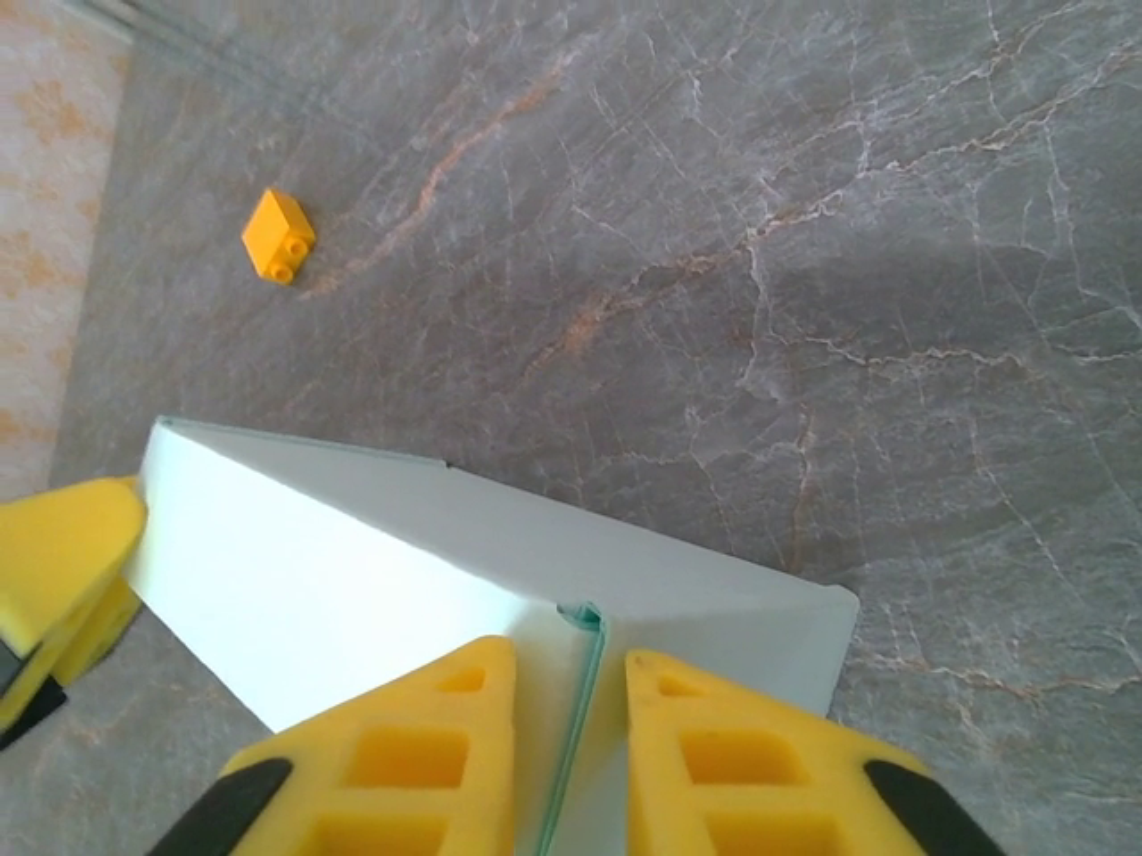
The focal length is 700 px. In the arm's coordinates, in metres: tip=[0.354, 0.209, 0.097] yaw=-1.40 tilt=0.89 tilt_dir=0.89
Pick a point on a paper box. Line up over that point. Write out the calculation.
Paper box: pixel (314, 569)
Going straight down, the gripper lands at: (581, 684)
Error right in the image ≈ -0.055 m
Error up in the image ≈ 0.014 m
Image right, in the arm's axes = (cos(yaw), sin(yaw)) = (cos(-1.40), sin(-1.40)) = (0.170, -0.985)
Image up, in the arm's axes = (-sin(yaw), cos(yaw)) = (0.985, 0.170)
Move = error right × image right + error up × image up = -0.055 × (0.170, -0.985) + 0.014 × (0.985, 0.170) = (0.004, 0.057) m
Target = tip + move = (0.354, 0.209) + (0.004, 0.057) = (0.358, 0.266) m
Distance to move = √(0.004² + 0.057²) = 0.057 m
Lined up before the move (within 0.02 m)? 0.057 ≥ 0.02, so no
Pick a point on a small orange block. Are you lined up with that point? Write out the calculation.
Small orange block: pixel (279, 236)
Going straight down, the gripper lands at: (581, 684)
Error right in the image ≈ -0.226 m
Error up in the image ≈ 0.155 m
Image right, in the arm's axes = (cos(yaw), sin(yaw)) = (cos(-1.40), sin(-1.40)) = (0.170, -0.985)
Image up, in the arm's axes = (-sin(yaw), cos(yaw)) = (0.985, 0.170)
Move = error right × image right + error up × image up = -0.226 × (0.170, -0.985) + 0.155 × (0.985, 0.170) = (0.114, 0.249) m
Target = tip + move = (0.354, 0.209) + (0.114, 0.249) = (0.468, 0.458) m
Distance to move = √(0.114² + 0.249²) = 0.274 m
Lined up (within 0.02 m)? 0.274 ≥ 0.02, so no
